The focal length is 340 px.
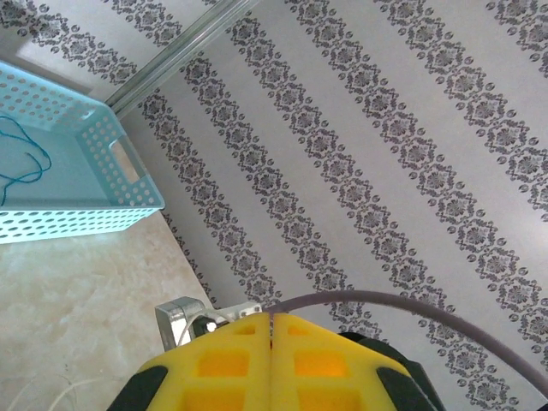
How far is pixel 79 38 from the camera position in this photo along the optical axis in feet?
2.00

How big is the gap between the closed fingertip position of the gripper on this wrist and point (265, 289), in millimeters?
623

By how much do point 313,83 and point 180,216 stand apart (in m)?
0.40

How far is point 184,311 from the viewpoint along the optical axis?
0.20 m

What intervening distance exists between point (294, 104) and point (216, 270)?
38.7 centimetres

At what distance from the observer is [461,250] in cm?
59.9

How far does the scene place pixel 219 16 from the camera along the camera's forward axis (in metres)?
0.71

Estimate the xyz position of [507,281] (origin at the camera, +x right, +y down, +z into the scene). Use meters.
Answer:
(0.414, 0.126, 0.578)

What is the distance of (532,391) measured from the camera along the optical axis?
1.858ft

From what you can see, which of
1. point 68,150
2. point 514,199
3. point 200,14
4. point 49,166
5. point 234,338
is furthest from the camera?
point 200,14

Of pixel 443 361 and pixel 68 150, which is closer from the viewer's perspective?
pixel 68 150

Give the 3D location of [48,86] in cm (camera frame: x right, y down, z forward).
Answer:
(-30.1, -16.7, 45.5)

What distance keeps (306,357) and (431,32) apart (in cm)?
71.1

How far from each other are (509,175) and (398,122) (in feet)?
0.69

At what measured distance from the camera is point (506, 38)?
22.81 inches

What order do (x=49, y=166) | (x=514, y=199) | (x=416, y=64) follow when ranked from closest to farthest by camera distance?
(x=49, y=166) → (x=514, y=199) → (x=416, y=64)

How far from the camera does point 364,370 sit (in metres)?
0.06

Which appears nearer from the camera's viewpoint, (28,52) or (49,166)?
(49,166)

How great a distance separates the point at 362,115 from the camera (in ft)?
2.13

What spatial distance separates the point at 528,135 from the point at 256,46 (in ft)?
1.77

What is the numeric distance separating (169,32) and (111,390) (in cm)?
66.6

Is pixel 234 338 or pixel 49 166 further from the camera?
pixel 49 166

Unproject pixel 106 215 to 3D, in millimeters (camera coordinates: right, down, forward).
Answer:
(-209, 9, 433)

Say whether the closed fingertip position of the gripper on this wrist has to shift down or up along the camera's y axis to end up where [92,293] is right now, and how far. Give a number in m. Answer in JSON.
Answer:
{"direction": "down", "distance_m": 0.073}

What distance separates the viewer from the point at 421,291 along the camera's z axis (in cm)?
61.7

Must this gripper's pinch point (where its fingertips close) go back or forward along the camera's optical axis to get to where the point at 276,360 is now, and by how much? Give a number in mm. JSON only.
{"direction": "back", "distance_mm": 27}

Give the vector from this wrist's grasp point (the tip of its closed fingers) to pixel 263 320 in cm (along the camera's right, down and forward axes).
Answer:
(-0.2, -0.6, -0.8)
